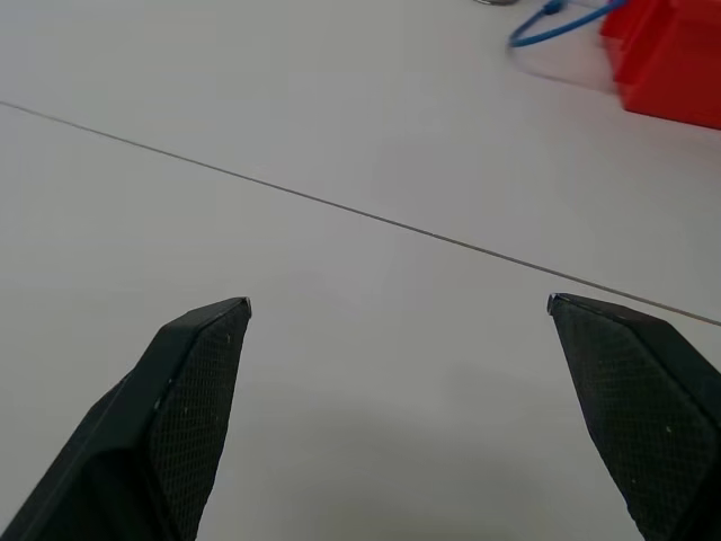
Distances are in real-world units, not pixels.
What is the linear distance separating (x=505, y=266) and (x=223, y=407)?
15.9 cm

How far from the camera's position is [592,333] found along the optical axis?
8.5 centimetres

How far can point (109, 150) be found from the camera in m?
0.241

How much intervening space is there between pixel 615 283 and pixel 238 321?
188 millimetres

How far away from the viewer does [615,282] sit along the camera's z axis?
21.0 cm

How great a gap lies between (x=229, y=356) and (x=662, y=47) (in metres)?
0.344

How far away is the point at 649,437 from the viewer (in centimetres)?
6.7

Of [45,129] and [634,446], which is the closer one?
[634,446]

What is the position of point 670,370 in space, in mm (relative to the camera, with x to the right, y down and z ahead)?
(46, 15, 65)

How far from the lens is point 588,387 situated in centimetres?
8.6

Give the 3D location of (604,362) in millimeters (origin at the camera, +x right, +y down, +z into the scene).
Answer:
(45, 17, 80)

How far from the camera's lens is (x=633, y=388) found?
7.1 cm

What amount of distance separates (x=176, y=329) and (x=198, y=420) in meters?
0.016

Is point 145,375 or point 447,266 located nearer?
point 145,375

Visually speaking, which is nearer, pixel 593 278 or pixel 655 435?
pixel 655 435

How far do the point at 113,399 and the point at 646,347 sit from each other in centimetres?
8.1

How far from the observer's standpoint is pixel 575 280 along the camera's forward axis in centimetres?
20.7

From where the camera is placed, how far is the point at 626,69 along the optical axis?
322 millimetres

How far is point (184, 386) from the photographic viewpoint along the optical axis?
6.7cm

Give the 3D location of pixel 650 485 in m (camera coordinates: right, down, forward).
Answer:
(0.045, 0.033, 0.067)

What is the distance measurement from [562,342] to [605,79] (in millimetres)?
351
